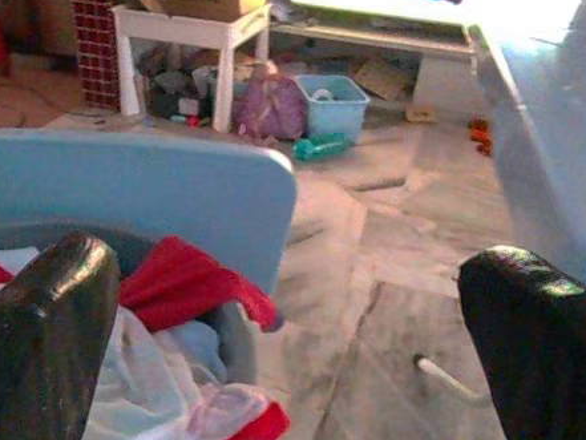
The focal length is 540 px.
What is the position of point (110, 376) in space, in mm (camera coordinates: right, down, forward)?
(-102, 88, 289)

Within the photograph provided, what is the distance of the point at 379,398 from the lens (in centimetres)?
104.8

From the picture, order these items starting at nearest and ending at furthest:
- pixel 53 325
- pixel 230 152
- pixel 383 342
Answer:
pixel 53 325, pixel 230 152, pixel 383 342

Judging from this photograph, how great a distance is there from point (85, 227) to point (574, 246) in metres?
0.373

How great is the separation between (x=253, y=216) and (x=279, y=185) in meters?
0.038

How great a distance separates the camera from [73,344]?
7.7cm

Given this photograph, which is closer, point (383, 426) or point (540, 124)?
point (540, 124)

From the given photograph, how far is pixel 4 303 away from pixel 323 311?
46.82 inches

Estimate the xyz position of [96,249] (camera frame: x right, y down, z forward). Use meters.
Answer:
(-0.036, 0.005, 0.094)

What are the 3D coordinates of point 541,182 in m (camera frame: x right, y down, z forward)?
(0.125, -0.019, 0.281)

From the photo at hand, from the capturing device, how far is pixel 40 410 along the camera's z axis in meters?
0.065

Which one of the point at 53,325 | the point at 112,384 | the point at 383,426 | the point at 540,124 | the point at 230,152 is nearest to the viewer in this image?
the point at 53,325

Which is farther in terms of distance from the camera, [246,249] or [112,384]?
[246,249]

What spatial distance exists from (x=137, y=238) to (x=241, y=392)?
0.646ft

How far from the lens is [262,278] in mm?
511

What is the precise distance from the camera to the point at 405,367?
111.8 centimetres

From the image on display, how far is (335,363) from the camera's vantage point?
110.8cm

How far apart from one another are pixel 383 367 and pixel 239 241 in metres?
0.718

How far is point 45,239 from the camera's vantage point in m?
0.452

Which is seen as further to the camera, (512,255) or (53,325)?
(512,255)

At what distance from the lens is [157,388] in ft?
0.937

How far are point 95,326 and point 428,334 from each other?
3.905 feet

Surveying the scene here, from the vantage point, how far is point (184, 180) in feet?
1.558
